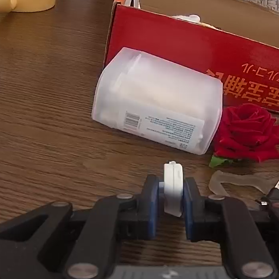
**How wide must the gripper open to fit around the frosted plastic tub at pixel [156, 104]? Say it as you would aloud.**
eight centimetres

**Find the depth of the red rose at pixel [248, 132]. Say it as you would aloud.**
twenty centimetres

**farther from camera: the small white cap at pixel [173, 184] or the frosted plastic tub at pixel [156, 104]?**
the frosted plastic tub

